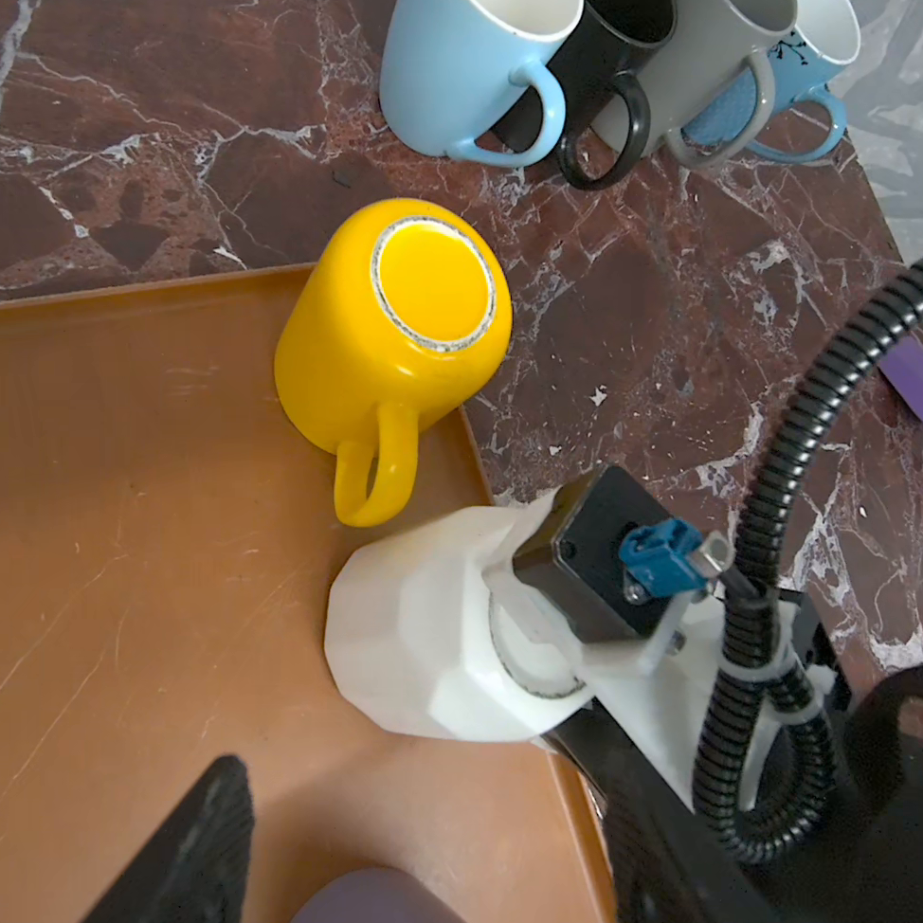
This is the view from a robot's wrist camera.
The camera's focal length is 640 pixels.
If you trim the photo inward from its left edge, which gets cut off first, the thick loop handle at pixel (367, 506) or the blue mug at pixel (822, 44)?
the thick loop handle
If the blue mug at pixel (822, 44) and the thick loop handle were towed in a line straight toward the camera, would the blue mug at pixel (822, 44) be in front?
no
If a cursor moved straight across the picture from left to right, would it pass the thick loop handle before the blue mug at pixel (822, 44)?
yes
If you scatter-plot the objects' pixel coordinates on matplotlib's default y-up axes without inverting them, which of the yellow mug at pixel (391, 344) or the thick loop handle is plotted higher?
the thick loop handle
